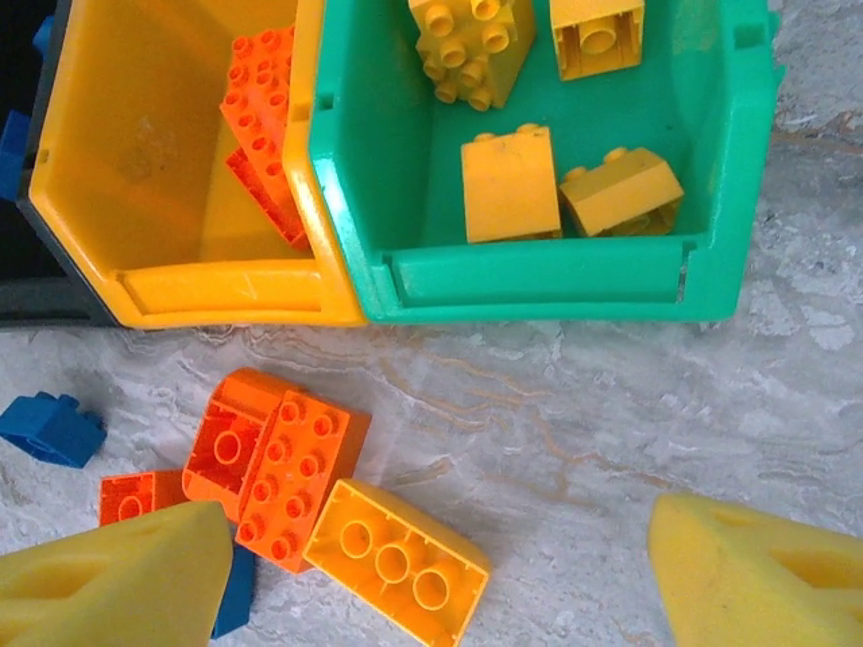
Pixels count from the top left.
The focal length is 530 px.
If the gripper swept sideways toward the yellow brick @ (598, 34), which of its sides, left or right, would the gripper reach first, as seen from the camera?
Left
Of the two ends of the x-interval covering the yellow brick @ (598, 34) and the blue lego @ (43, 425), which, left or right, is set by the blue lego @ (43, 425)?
Left
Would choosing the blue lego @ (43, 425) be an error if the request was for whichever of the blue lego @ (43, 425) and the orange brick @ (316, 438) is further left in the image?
No
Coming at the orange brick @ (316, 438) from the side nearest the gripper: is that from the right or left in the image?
Right
